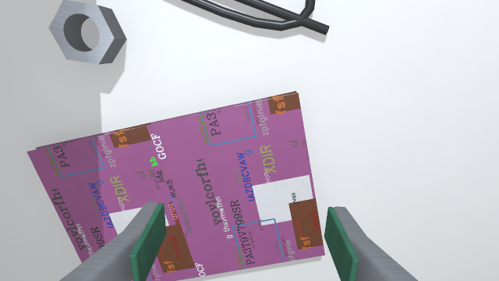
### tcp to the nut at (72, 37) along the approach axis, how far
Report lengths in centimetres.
10.6cm more.

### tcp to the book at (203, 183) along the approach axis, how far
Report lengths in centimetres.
10.3cm more.

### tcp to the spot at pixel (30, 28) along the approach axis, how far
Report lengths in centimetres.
11.8cm more.

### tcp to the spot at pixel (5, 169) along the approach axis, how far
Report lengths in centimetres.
11.6cm more.

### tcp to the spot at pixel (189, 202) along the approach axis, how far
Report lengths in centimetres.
10.3cm more.

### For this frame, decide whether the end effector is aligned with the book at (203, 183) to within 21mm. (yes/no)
no

